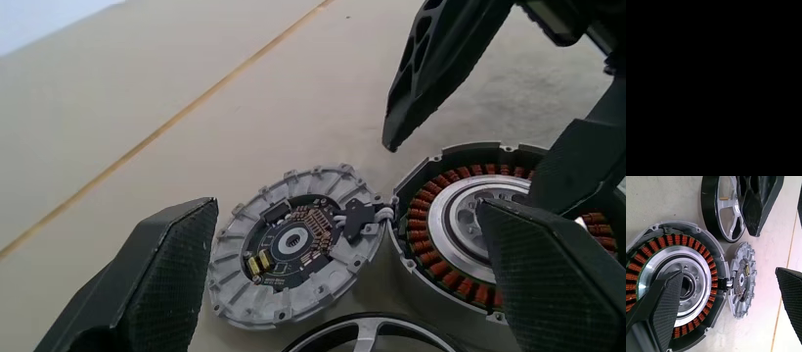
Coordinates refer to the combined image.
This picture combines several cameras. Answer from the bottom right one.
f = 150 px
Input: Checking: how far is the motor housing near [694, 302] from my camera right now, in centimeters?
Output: 12.5 centimeters or so.
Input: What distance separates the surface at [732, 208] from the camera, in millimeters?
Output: That's 168 millimeters.
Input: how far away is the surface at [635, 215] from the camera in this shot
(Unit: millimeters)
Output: It's roughly 108 millimeters from the lens.
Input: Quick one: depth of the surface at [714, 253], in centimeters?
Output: 14.6 centimeters, roughly.
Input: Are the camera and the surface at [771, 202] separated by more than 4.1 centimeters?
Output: Yep
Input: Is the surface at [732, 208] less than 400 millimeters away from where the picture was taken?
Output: Yep
